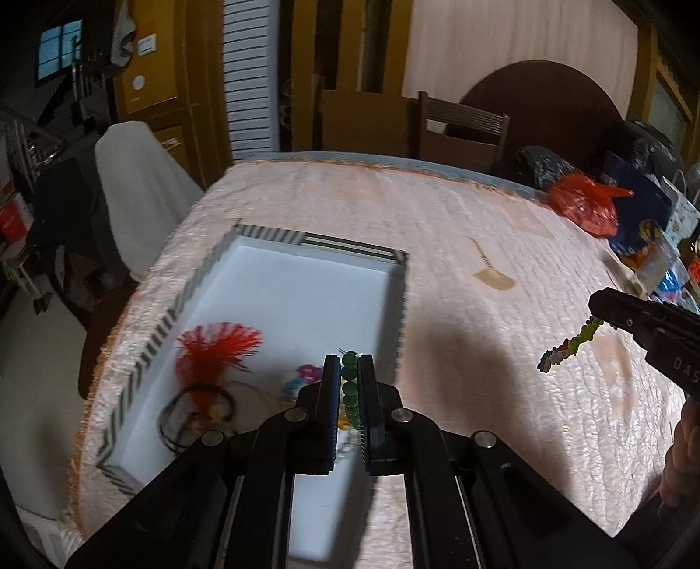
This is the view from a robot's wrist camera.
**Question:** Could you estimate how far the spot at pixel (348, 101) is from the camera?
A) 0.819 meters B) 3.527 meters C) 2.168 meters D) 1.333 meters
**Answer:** A

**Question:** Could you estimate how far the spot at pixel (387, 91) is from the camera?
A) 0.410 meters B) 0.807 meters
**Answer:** B

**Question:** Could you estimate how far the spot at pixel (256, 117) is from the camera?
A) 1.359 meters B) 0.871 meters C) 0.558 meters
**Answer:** B

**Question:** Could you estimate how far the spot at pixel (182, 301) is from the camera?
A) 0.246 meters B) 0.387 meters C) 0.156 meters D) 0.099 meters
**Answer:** A

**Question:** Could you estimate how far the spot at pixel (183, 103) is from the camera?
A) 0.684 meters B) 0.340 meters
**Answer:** A

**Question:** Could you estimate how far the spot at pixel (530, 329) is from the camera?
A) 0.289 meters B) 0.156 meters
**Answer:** A

